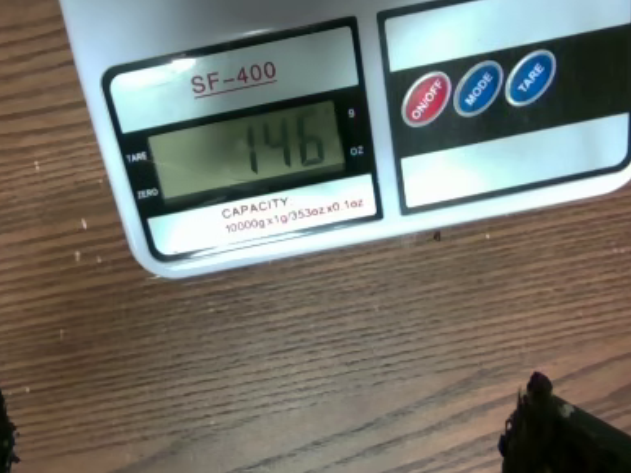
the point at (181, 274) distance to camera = 0.16 meters
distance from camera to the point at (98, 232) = 0.16 meters
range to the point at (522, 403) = 0.19 meters
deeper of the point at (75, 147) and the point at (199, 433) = The point at (199, 433)
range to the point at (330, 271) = 0.17 meters
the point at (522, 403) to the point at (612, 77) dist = 0.11 meters
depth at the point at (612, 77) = 0.15 meters
